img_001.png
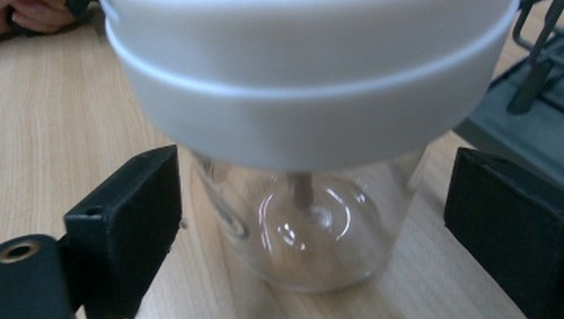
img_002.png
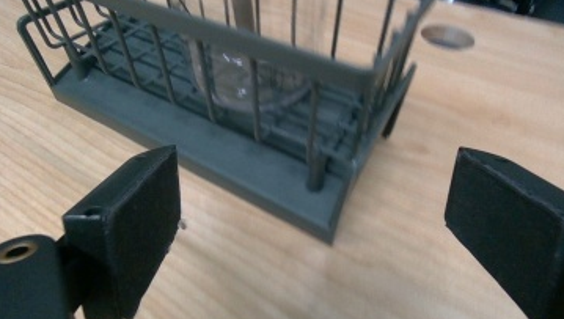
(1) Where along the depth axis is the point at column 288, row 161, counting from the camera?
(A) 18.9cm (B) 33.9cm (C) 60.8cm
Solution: A
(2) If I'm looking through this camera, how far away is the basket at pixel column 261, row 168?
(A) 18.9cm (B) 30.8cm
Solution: A
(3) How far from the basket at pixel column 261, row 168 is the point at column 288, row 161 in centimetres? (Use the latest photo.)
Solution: 1.5cm
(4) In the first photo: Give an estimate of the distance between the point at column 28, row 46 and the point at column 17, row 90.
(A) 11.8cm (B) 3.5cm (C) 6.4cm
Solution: C
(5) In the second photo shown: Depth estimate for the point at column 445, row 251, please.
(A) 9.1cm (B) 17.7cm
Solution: B
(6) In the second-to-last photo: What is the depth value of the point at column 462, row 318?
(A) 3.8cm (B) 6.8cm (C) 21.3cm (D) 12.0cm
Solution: D
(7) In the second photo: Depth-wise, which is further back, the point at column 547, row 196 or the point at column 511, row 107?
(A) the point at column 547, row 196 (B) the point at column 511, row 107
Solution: B
